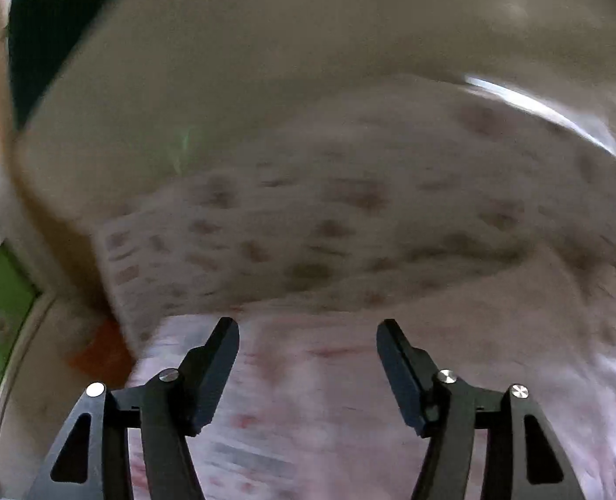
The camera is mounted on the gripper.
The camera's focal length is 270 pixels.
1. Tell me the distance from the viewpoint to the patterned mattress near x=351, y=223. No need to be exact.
Maybe 9 inches.
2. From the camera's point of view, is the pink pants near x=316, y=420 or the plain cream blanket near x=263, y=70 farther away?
It's the plain cream blanket.
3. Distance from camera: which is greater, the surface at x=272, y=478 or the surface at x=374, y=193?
The surface at x=374, y=193 is farther.
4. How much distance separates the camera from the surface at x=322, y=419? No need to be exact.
Roughly 5 inches.
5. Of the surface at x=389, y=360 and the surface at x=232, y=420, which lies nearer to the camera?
The surface at x=389, y=360, it seems.
